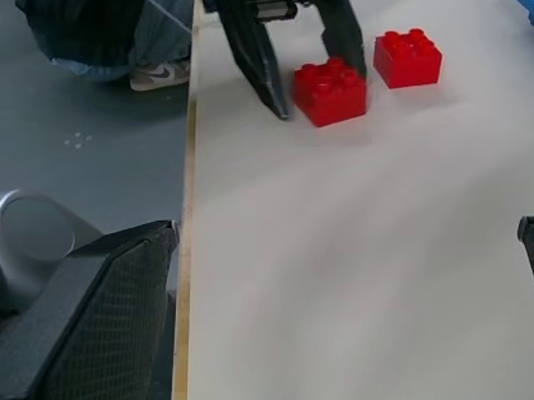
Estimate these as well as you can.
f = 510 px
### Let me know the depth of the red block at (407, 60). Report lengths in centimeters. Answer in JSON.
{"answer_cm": 28.2}

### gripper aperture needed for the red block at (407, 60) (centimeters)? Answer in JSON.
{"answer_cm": 3.9}

